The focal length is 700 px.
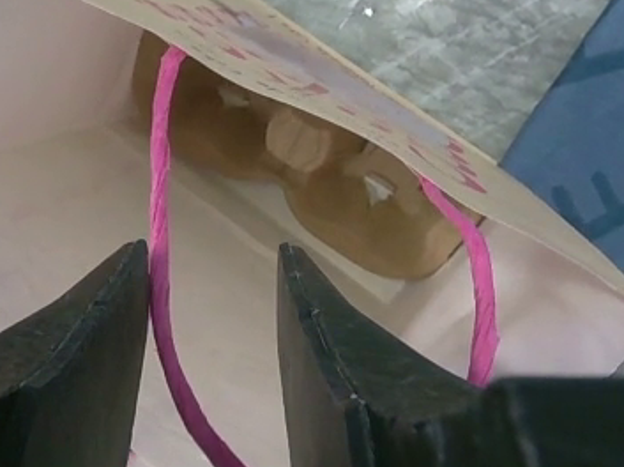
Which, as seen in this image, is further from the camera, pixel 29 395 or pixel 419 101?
pixel 419 101

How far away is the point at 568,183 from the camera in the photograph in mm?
415

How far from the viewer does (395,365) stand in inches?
3.38

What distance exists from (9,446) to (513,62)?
0.404m

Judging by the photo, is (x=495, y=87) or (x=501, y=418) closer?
(x=501, y=418)

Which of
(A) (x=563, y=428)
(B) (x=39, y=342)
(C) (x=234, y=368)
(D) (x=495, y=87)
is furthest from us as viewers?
(D) (x=495, y=87)

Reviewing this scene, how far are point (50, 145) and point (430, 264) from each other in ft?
0.771

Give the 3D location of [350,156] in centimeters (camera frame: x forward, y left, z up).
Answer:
(42.6, -2.3, 4.7)

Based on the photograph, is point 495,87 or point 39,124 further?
point 495,87

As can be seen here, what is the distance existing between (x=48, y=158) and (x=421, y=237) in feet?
0.744

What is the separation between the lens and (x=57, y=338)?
90 millimetres

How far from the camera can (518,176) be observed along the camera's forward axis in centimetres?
41.9

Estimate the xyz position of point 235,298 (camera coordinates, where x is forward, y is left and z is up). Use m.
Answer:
(0.356, 0.039, -0.033)

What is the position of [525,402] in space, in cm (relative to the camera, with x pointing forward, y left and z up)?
(3.6, -1.0, -0.8)

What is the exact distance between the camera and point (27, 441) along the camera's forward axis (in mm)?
66

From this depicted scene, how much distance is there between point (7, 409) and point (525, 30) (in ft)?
1.331

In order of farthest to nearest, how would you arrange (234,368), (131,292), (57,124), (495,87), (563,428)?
(495,87)
(57,124)
(234,368)
(131,292)
(563,428)

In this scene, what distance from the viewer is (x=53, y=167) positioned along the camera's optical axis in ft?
1.038

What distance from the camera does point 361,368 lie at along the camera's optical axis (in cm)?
8.4

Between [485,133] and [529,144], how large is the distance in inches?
1.05

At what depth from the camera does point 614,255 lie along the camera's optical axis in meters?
0.420

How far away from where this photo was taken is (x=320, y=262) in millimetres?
455

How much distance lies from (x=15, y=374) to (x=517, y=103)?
39.0 centimetres
